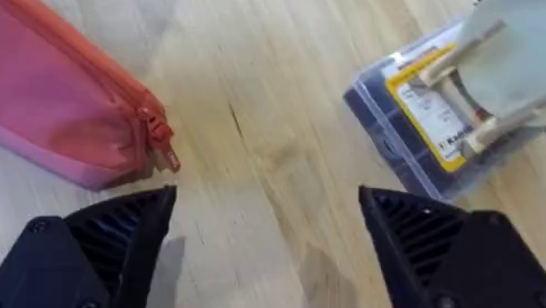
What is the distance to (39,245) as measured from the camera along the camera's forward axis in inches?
4.96

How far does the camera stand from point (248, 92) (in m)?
0.364

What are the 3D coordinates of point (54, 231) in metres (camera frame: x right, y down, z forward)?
(-0.071, 0.025, 0.132)

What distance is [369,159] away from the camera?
0.376m

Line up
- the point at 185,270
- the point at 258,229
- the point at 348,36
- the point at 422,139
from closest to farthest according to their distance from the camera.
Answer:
the point at 185,270 → the point at 258,229 → the point at 422,139 → the point at 348,36

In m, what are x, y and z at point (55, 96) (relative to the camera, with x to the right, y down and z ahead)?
(-0.138, -0.037, 0.257)

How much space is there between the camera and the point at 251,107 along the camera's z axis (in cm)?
36.0

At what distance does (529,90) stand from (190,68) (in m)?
0.278

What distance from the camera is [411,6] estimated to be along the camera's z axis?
0.450 m

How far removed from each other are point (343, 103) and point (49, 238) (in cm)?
30.1

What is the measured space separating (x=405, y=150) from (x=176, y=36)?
0.221m

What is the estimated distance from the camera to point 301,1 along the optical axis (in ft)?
1.352

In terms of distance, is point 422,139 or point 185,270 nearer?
point 185,270

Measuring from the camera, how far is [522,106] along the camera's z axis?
13.27 inches

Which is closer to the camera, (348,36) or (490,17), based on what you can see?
(490,17)

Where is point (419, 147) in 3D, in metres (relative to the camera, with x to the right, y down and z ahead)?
(0.125, -0.005, 0.354)

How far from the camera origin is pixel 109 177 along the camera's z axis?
11.38 inches

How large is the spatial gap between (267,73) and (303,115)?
5.0cm

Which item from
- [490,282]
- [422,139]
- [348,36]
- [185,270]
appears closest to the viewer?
[490,282]

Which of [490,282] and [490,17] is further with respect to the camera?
[490,17]

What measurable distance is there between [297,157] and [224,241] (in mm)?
96

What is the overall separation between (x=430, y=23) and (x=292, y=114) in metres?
0.203

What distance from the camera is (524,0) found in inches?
12.26
